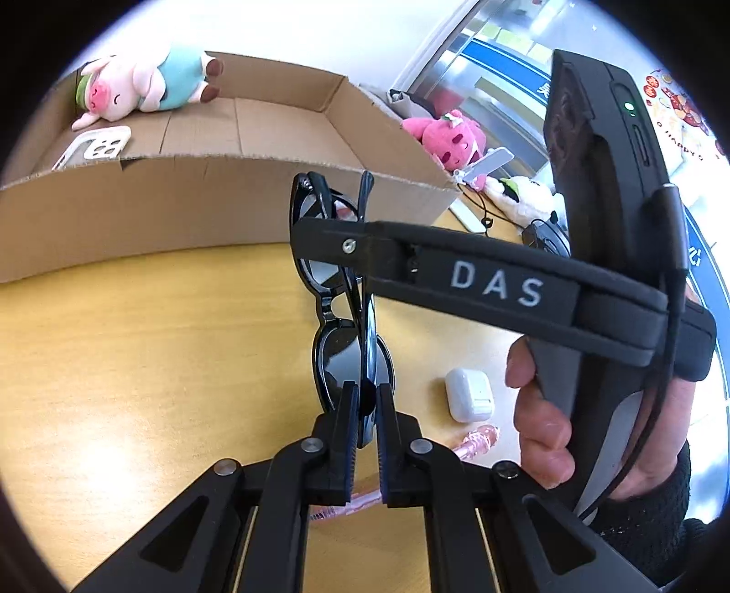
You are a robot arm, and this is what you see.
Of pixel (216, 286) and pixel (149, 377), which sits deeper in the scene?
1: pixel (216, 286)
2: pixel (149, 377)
1: pixel (216, 286)
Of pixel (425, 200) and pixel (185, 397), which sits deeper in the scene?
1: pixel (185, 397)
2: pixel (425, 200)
2: pixel (425, 200)
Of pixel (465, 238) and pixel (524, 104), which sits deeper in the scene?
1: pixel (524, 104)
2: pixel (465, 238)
1: pixel (524, 104)
